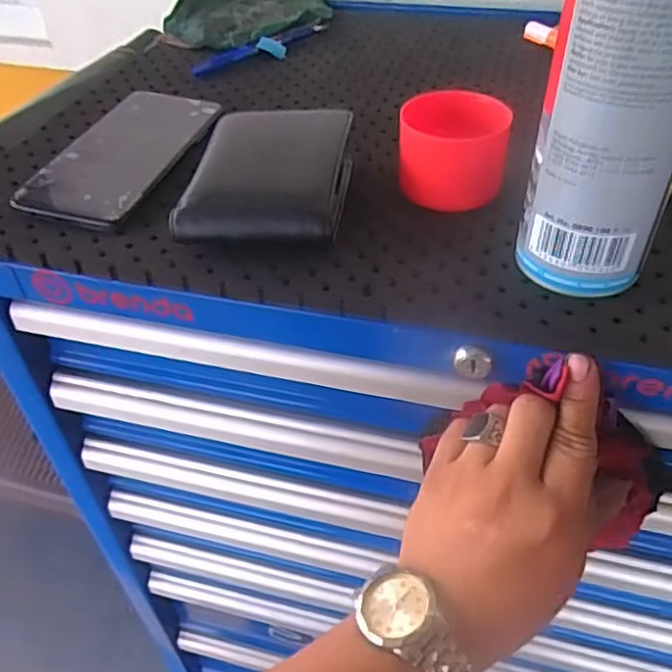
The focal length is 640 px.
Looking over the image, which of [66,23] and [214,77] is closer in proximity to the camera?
[214,77]

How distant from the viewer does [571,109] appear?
274 mm

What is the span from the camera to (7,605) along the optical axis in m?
1.171

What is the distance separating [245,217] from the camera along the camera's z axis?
1.145ft

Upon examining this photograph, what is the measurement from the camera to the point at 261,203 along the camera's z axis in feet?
1.153

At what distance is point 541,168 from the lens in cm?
30.4

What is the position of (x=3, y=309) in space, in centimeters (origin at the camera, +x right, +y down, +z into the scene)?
(-21.8, -1.8, 41.9)

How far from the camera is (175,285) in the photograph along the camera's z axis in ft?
1.163

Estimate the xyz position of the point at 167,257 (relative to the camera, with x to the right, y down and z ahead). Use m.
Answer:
(-0.096, -0.045, 0.364)

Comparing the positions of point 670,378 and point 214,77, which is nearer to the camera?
point 670,378

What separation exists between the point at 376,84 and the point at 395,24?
4.99 inches

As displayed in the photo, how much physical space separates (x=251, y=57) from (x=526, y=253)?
1.150 feet

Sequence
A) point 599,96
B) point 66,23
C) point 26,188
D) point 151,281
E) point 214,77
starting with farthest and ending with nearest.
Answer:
point 66,23, point 214,77, point 26,188, point 151,281, point 599,96

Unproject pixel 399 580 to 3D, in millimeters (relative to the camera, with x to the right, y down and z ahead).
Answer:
(32, 122, 319)

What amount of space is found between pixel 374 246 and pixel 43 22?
0.707 m

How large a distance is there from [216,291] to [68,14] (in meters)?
0.653

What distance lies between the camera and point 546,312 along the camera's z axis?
0.320m

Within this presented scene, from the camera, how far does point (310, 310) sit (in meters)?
0.336

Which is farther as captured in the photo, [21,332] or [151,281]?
[21,332]

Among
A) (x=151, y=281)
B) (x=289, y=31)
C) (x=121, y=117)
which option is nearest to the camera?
(x=151, y=281)

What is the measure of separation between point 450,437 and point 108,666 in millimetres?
1068

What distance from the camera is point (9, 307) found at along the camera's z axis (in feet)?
1.379
